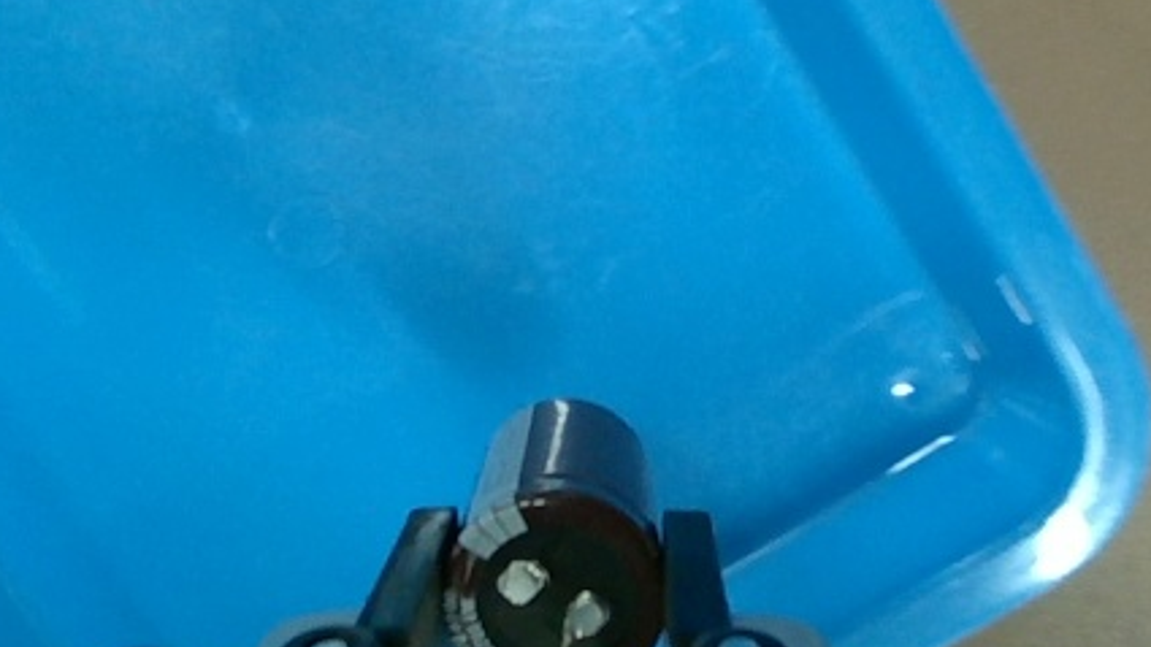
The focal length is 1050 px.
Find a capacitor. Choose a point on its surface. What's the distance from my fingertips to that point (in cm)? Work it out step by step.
Where the fingertips would meet: pixel (557, 611), depth ~ 16.4 cm
Capacitor: pixel (556, 567), depth ~ 14.0 cm
Ahead = object depth - fingertip depth = 14.0 - 16.4 = -2.4 cm
Right of the fingertips ~ 0.1 cm
Down from the fingertips ~ -1.5 cm
Distance = sqrt(ahead**2 + right**2 + down**2) = sqrt((-2.4)**2 + 0.1**2 + (-1.5)**2) = 2.8 cm
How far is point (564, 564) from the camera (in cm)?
14.0
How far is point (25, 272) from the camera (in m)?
0.234
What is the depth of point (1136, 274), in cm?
22.6
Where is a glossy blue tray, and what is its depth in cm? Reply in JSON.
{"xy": [339, 14], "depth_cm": 22.3}
